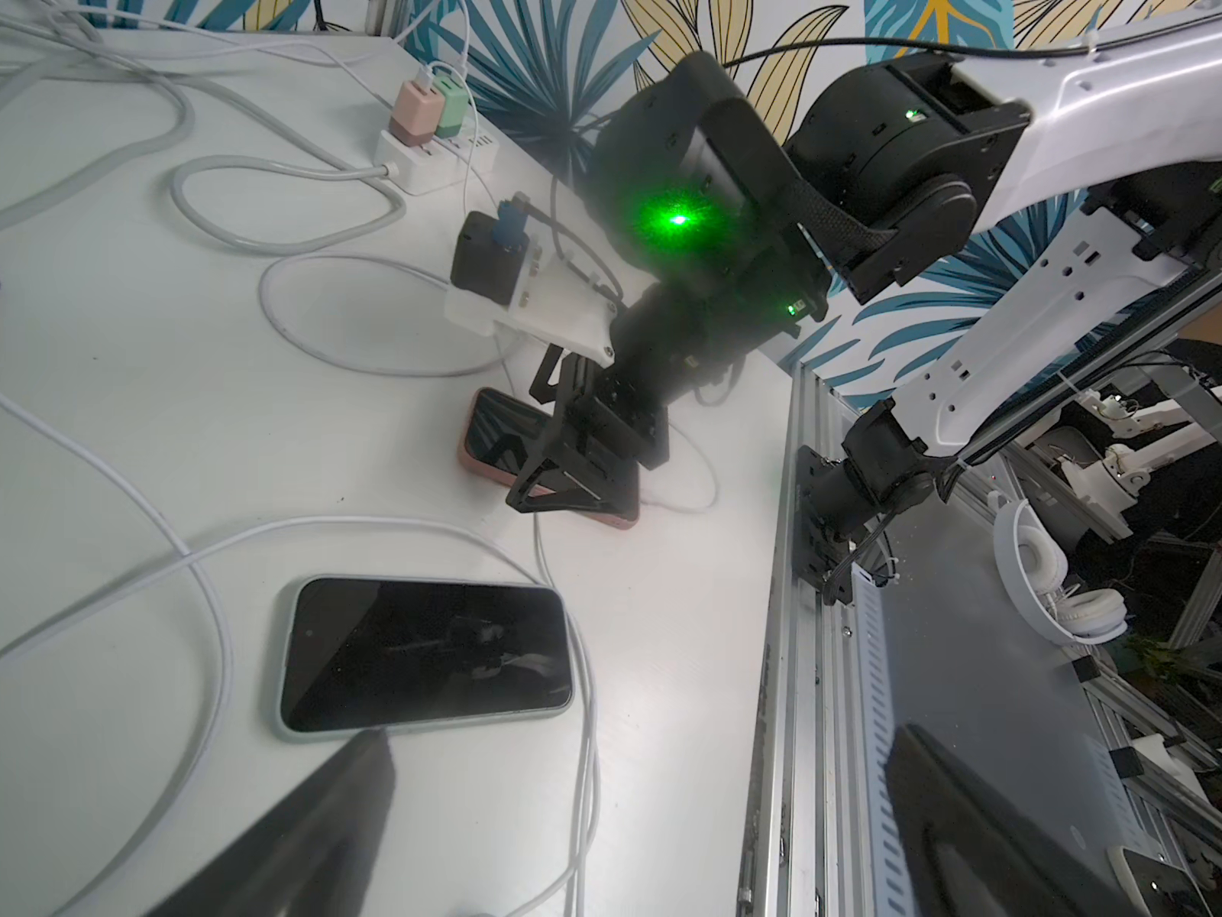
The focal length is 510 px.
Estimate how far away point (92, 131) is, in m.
0.35
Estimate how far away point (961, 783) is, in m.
0.08
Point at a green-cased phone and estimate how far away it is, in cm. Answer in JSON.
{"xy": [428, 656], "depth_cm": 27.8}
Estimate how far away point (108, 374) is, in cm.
27.7
